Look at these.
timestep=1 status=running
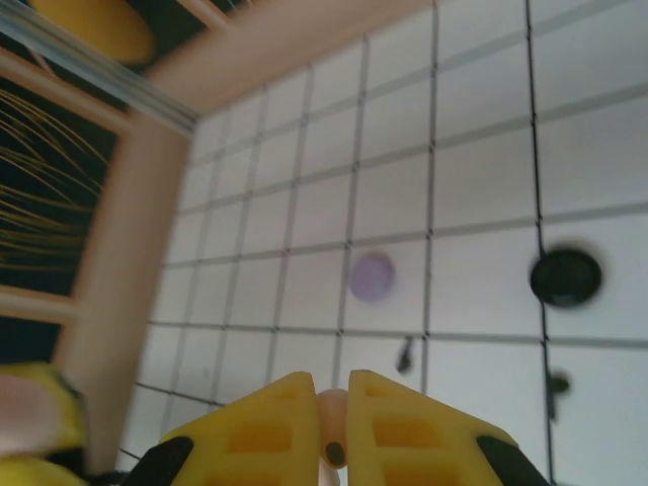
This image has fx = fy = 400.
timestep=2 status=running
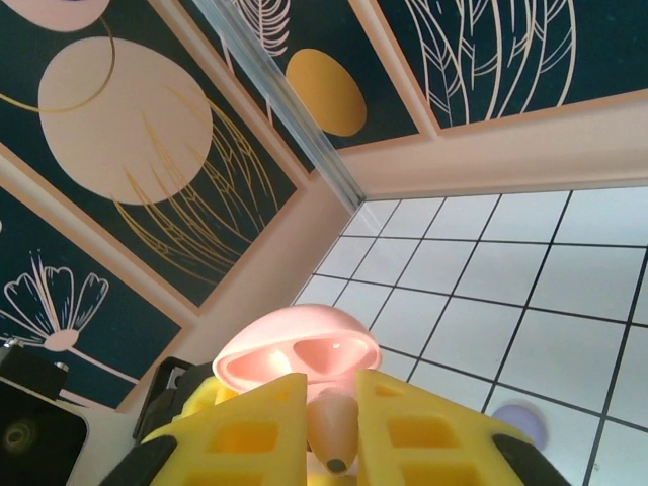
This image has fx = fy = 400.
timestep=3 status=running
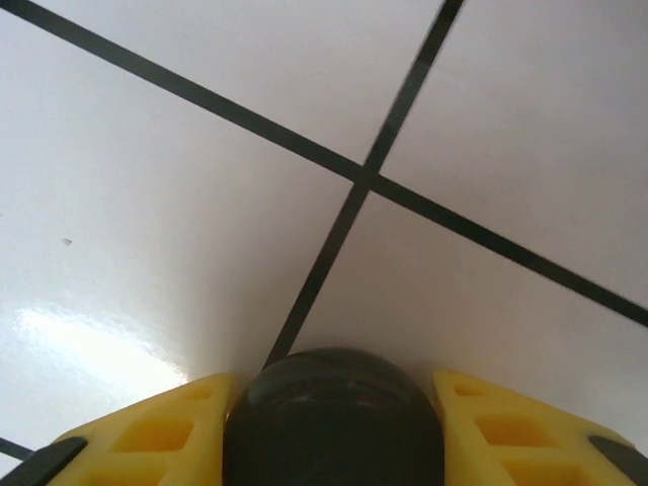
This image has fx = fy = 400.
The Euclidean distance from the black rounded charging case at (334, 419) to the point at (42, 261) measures 7.6 cm.
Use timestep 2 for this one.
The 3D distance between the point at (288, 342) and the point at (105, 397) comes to 64.4 cm.
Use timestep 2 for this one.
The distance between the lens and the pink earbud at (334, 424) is 8.4 cm.
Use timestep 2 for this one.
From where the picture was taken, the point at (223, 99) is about 71.9 cm away.
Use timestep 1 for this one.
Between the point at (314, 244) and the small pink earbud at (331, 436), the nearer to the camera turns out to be the small pink earbud at (331, 436).
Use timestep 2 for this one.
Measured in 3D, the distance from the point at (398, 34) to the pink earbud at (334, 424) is 59.0 cm.
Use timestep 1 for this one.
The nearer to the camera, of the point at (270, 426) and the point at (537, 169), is the point at (270, 426).
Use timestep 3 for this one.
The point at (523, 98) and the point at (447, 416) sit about 6.8 cm from each other.
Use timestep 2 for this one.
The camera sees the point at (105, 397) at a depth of 61.7 cm.
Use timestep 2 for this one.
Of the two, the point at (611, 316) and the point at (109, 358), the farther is the point at (109, 358).
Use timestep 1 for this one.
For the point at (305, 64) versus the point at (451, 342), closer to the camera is the point at (451, 342).
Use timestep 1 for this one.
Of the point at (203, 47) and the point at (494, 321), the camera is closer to the point at (494, 321).
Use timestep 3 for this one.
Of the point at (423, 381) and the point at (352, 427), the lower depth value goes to the point at (352, 427).
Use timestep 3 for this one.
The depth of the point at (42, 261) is 9.2 cm.
